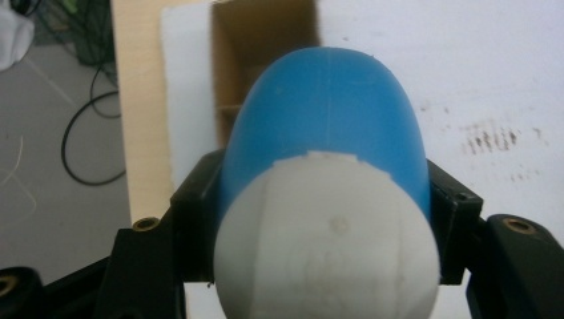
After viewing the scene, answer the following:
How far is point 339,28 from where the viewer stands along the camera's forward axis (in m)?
0.420

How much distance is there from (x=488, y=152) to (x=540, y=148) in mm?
67

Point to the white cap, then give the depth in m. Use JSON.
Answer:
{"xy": [326, 239], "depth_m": 0.053}

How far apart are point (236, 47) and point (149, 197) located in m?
0.268

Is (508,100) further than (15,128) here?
No

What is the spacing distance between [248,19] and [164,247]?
0.951 ft

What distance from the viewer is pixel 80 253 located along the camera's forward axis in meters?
1.147

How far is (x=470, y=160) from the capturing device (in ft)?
1.296

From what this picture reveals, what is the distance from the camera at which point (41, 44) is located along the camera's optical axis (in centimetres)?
121.5

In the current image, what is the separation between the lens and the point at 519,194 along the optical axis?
388 mm

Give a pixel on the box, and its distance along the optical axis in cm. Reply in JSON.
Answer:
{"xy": [262, 45], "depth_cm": 36.3}

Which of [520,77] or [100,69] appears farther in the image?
[100,69]

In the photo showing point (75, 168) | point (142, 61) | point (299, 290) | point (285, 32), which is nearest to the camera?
point (299, 290)

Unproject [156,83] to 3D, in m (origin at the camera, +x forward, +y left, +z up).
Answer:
(0.455, 0.199, 0.121)

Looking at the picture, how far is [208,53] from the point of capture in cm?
44.0

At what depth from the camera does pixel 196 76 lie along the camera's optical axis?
1.443 feet

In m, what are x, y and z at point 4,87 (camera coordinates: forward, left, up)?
(1.221, 1.180, 0.310)

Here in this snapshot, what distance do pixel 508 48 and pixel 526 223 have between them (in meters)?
0.451

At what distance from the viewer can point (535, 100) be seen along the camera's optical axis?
1.289 feet
